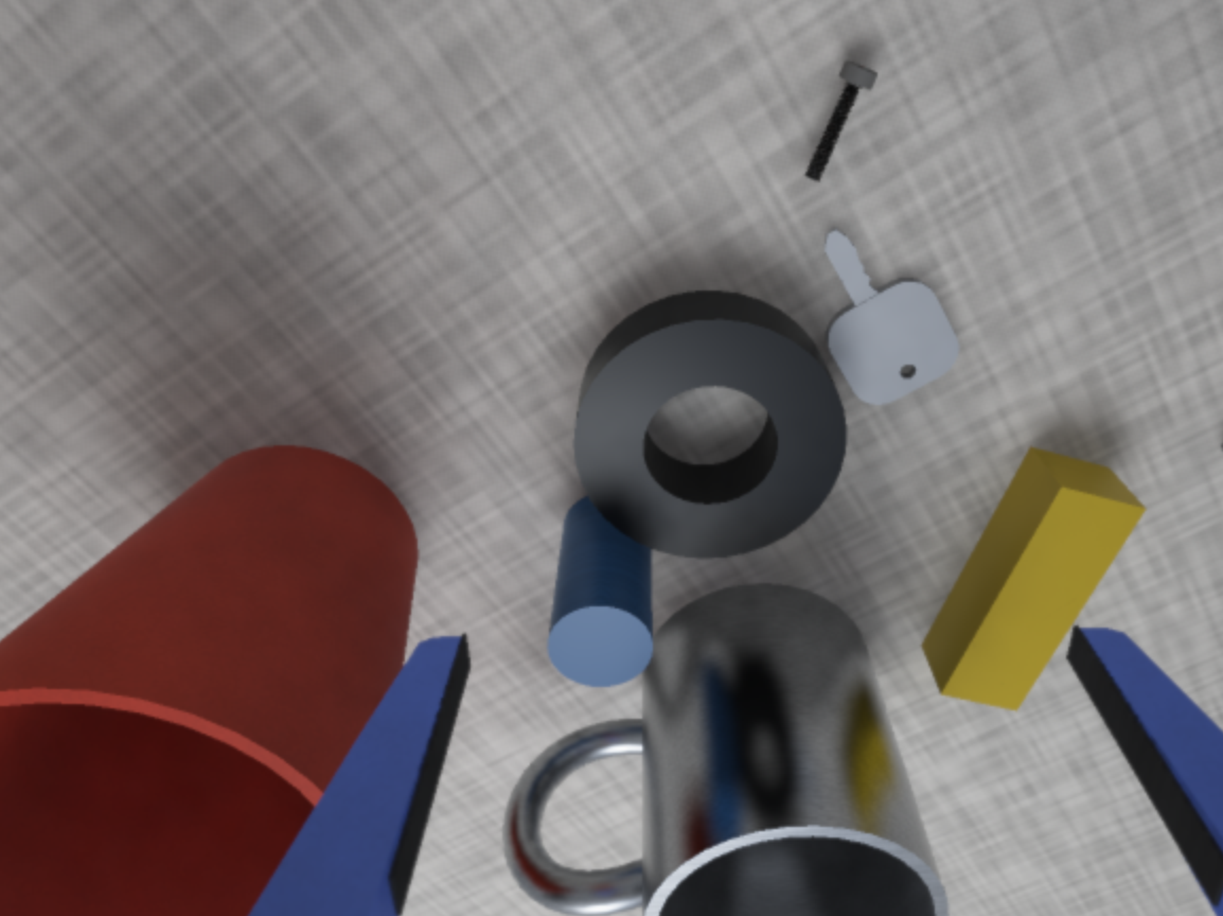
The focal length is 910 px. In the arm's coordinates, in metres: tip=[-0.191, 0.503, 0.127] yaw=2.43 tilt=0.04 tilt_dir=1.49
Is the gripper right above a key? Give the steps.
Key: pixel (887, 329)
Going straight down, the gripper lands at: (717, 366)
Error right in the image ≈ 0.041 m
Error up in the image ≈ 0.001 m
Image right, in the arm's axes = (cos(yaw), sin(yaw)) = (cos(2.43), sin(2.43)) = (-0.757, 0.653)
Image up, in the arm's axes = (-sin(yaw), cos(yaw)) = (-0.653, -0.757)
Move = error right × image right + error up × image up = 0.041 × (-0.757, 0.653) + 0.001 × (-0.653, -0.757) = (-0.032, 0.026) m
Target = tip + move = (-0.191, 0.503) + (-0.032, 0.026) = (-0.223, 0.529) m
Length of the move = √((-0.032)² + 0.026²) = 0.041 m
Lined up (within 0.02 m)? 0.041 ≥ 0.02, so no
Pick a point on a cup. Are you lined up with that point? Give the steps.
Cup: pixel (213, 647)
Going straight down, the gripper lands at: (717, 366)
Error right in the image ≈ -0.092 m
Error up in the image ≈ -0.022 m
Image right, in the arm's axes = (cos(yaw), sin(yaw)) = (cos(2.43), sin(2.43)) = (-0.757, 0.653)
Image up, in the arm's axes = (-sin(yaw), cos(yaw)) = (-0.653, -0.757)
Move = error right × image right + error up × image up = -0.092 × (-0.757, 0.653) + (-0.022) × (-0.653, -0.757) = (0.084, -0.043) m
Target = tip + move = (-0.191, 0.503) + (0.084, -0.043) = (-0.107, 0.460) m
Length of the move = √(0.084² + (-0.043)²) = 0.094 m
Lined up (within 0.02 m)? 0.094 ≥ 0.02, so no
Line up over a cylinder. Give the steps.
Cylinder: pixel (600, 603)
Going straight down, the gripper lands at: (717, 366)
Error right in the image ≈ -0.027 m
Error up in the image ≈ -0.045 m
Image right, in the arm's axes = (cos(yaw), sin(yaw)) = (cos(2.43), sin(2.43)) = (-0.757, 0.653)
Image up, in the arm's axes = (-sin(yaw), cos(yaw)) = (-0.653, -0.757)
Move = error right × image right + error up × image up = -0.027 × (-0.757, 0.653) + (-0.045) × (-0.653, -0.757) = (0.050, 0.016) m
Target = tip + move = (-0.191, 0.503) + (0.050, 0.016) = (-0.141, 0.519) m
Length of the move = √(0.050² + 0.016²) = 0.052 m
Lined up already (within 0.02 m)? 0.052 ≥ 0.02, so no
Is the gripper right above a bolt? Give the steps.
Bolt: pixel (840, 115)
Going straight down, the gripper lands at: (717, 366)
Error right in the image ≈ 0.026 m
Error up in the image ≈ 0.051 m
Image right, in the arm's axes = (cos(yaw), sin(yaw)) = (cos(2.43), sin(2.43)) = (-0.757, 0.653)
Image up, in the arm's axes = (-sin(yaw), cos(yaw)) = (-0.653, -0.757)
Move = error right × image right + error up × image up = 0.026 × (-0.757, 0.653) + 0.051 × (-0.653, -0.757) = (-0.053, -0.022) m
Target = tip + move = (-0.191, 0.503) + (-0.053, -0.022) = (-0.244, 0.481) m
Length of the move = √((-0.053)² + (-0.022)²) = 0.057 m
Lined up (within 0.02 m)? 0.057 ≥ 0.02, so no
